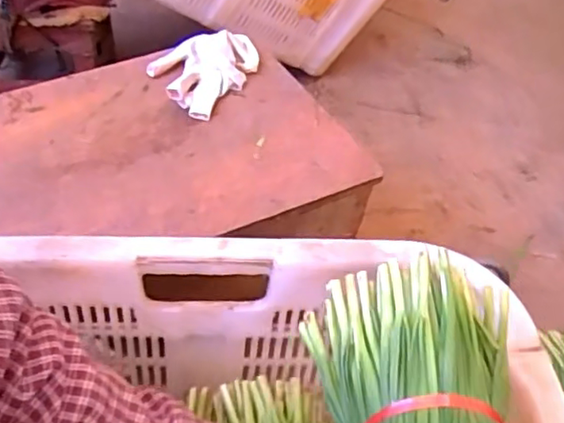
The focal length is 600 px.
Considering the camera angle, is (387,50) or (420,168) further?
(387,50)

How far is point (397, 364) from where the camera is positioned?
33.3 cm

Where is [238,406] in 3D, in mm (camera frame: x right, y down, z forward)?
(-39, 173, 530)

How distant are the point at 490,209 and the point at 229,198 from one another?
22.90 inches

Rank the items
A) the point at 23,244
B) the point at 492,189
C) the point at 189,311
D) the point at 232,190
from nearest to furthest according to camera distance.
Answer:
the point at 23,244 → the point at 189,311 → the point at 232,190 → the point at 492,189

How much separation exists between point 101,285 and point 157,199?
0.533 ft

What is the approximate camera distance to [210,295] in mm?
496

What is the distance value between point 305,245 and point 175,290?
113mm

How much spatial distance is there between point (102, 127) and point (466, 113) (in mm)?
769

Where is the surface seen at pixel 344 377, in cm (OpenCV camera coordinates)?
(3.7, 9.8, 35.6)

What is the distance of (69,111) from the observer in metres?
0.695

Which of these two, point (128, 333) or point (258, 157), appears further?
point (258, 157)

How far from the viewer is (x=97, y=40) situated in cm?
100.0

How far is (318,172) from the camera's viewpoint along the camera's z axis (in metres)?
0.646

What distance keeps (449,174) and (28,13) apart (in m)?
0.758

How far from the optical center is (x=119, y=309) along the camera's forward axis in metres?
0.496

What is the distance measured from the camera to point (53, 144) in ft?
2.147

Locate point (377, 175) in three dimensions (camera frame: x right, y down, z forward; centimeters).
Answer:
(10.1, -3.8, 64.6)

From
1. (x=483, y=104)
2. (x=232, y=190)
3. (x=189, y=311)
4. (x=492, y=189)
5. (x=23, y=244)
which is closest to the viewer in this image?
(x=23, y=244)

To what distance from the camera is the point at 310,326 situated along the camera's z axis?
398 mm

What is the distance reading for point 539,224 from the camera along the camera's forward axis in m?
0.997

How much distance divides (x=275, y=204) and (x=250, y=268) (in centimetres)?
14.8

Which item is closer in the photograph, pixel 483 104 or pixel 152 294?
pixel 152 294
